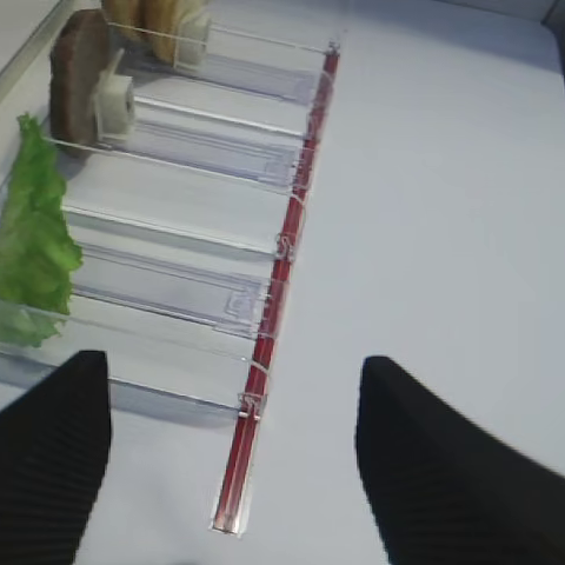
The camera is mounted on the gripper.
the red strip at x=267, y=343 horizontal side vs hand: right
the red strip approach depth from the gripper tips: 0.181 m
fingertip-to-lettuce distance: 0.183 m
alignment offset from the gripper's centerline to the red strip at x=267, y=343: 0.016 m to the right, 0.093 m down
